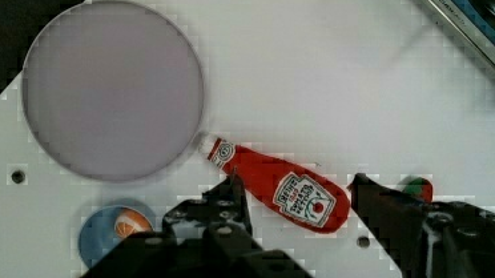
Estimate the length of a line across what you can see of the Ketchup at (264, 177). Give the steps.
Real size ≈ 21.3 cm
Edge pixels: (201, 146), (347, 219)
Size in pixels = √((347 - 201)² + (219 - 146)²) = 163 px
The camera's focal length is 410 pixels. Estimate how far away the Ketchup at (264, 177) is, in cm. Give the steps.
Distance from the camera = focal length · real size / size in pixels = 410 · 21.3 / 163 = 53.6 cm
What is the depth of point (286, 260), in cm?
8.8
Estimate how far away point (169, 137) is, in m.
0.567
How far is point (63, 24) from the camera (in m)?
0.544
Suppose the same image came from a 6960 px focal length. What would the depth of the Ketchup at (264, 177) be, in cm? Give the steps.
Distance from the camera = focal length · real size / size in pixels = 6960 · 21.3 / 163 = 909.5 cm
